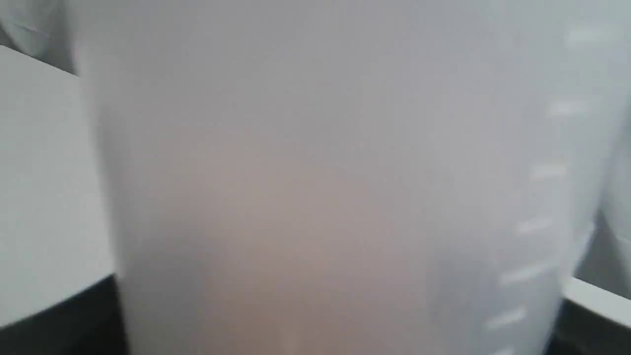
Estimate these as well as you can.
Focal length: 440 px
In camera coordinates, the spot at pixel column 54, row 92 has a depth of 53.8 cm.
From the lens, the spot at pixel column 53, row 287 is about 28.4 cm away.
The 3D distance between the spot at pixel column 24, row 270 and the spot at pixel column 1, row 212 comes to 8.0 cm.
